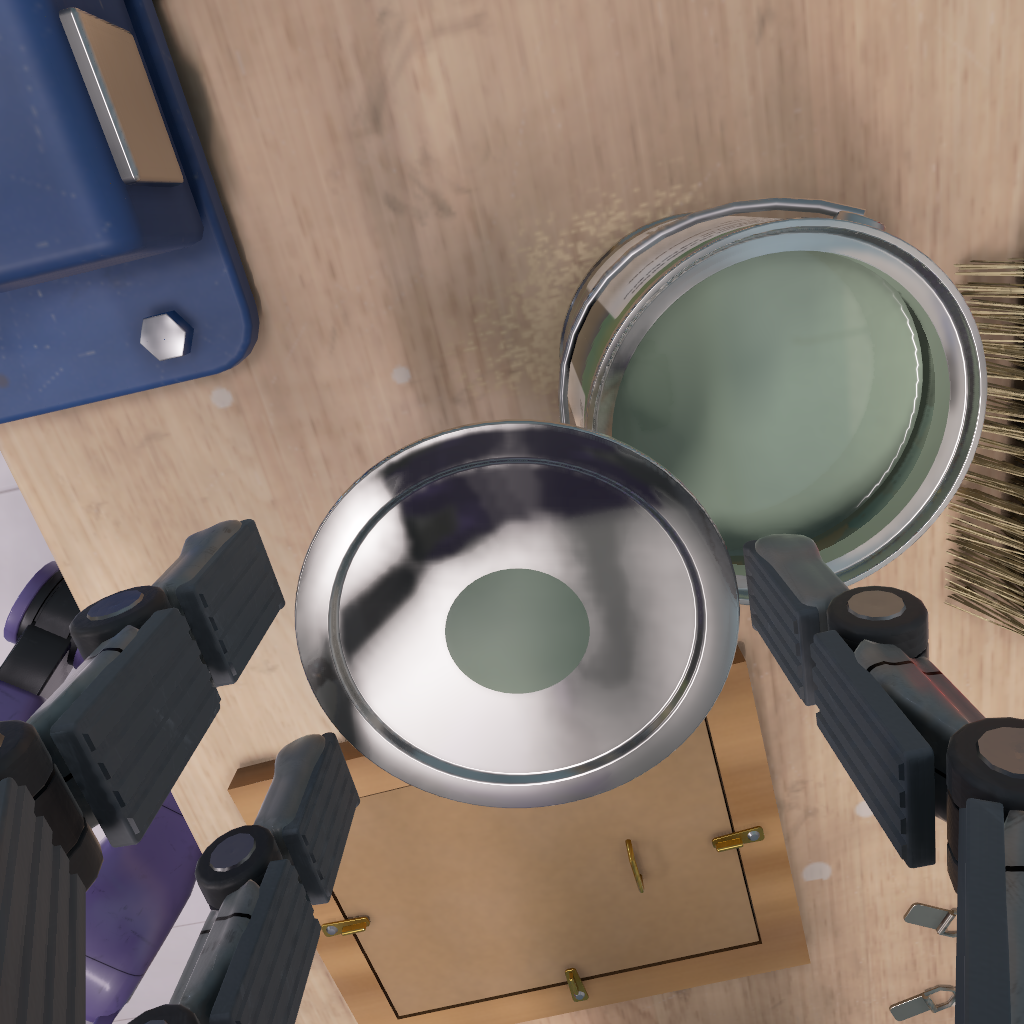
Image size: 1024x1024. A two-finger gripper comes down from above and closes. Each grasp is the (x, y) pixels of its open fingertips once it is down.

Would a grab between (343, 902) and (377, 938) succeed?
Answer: Yes

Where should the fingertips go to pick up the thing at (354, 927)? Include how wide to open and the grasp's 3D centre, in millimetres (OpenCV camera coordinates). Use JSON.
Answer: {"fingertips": [[338, 892], [366, 956]], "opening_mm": 46, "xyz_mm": [-82, 211, 389]}

